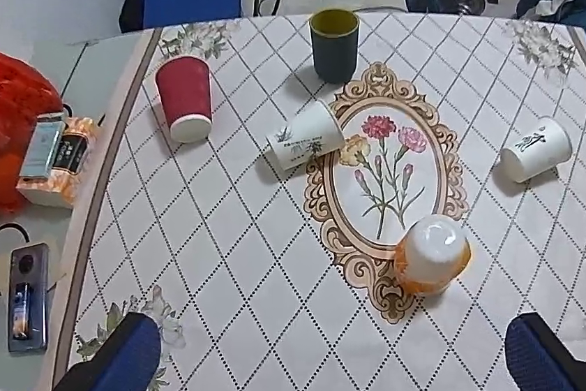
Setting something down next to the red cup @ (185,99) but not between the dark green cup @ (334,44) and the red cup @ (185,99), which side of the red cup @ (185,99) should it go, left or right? left
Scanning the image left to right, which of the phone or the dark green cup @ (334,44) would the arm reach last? the dark green cup
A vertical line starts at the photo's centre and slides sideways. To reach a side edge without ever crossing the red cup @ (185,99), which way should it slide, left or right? right
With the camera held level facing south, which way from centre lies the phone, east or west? east
